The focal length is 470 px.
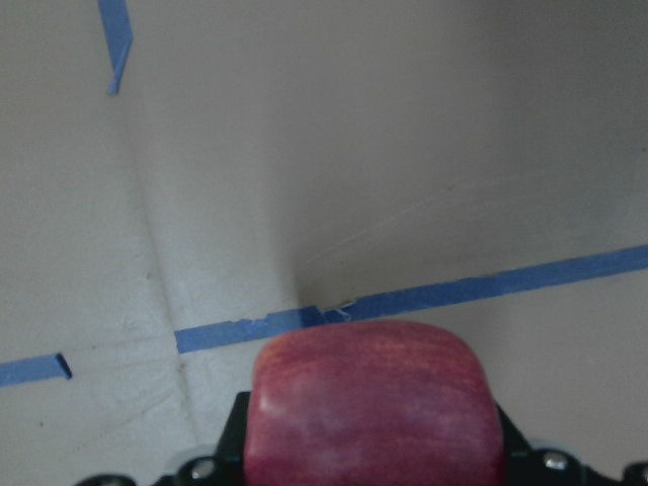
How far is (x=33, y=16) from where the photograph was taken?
0.173 meters

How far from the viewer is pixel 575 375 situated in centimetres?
20.2

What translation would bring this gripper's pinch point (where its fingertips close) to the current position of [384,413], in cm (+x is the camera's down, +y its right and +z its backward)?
(-1.3, 0.4, 3.6)

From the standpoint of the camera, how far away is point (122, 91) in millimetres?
179

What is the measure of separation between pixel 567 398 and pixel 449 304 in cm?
6.9

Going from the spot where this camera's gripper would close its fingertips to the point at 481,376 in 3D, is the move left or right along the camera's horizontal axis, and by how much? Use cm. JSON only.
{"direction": "right", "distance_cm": 3.6}

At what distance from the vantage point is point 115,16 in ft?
0.570

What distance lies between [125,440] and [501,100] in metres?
0.211

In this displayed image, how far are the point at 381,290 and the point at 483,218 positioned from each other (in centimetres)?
5.0

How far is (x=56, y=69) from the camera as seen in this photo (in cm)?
17.7

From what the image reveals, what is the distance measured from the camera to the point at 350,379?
0.129 m

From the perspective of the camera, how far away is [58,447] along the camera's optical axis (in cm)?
20.4

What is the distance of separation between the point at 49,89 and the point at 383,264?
0.146m

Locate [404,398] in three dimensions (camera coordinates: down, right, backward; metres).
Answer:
(0.041, 0.021, -0.126)

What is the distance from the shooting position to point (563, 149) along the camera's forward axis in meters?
0.185

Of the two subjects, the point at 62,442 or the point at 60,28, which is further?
the point at 62,442

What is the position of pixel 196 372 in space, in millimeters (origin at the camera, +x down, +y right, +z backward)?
(55, -55, -199)

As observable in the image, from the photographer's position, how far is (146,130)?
0.594ft

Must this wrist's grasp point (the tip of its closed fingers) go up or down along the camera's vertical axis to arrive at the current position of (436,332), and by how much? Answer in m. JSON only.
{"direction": "up", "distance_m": 0.028}

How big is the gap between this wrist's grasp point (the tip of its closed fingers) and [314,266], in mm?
60

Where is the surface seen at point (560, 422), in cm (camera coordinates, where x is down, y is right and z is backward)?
(7.9, 10.3, -20.6)

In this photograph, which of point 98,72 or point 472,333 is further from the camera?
point 472,333

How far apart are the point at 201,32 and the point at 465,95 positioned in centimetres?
10.2

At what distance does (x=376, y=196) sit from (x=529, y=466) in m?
0.109
